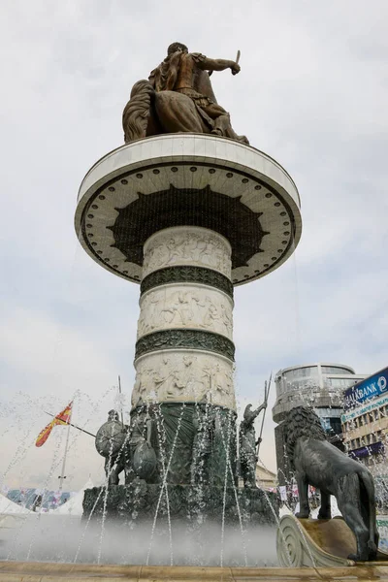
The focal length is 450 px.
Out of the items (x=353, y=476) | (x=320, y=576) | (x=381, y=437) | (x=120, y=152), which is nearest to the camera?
(x=320, y=576)

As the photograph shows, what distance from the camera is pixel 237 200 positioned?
36.7 ft

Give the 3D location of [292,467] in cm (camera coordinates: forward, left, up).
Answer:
(525, -116, -207)

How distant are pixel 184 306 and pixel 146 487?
396 centimetres

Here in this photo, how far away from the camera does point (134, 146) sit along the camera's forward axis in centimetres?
1029

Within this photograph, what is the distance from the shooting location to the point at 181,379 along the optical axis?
9570mm

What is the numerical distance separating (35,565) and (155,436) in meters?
5.92

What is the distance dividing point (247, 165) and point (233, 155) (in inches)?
15.7

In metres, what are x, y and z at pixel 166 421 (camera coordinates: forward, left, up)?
(9.21, 0.57, -2.69)

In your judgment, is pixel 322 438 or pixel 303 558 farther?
pixel 322 438

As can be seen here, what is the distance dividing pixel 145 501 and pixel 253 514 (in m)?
1.99

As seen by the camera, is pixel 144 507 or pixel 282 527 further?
pixel 144 507

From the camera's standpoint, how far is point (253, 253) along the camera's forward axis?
13.6 meters

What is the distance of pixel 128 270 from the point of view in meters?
14.8

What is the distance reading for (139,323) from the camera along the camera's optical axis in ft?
36.0

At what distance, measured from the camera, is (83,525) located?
835cm

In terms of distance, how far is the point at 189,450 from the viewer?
29.5ft

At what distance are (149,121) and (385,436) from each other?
112 feet

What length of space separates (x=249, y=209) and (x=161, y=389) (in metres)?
5.10

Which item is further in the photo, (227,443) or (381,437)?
(381,437)

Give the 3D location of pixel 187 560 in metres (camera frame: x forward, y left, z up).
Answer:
(7.18, 0.10, -4.33)

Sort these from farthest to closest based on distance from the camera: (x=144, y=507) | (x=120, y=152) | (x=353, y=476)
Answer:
1. (x=120, y=152)
2. (x=144, y=507)
3. (x=353, y=476)

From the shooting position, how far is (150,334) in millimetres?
10250
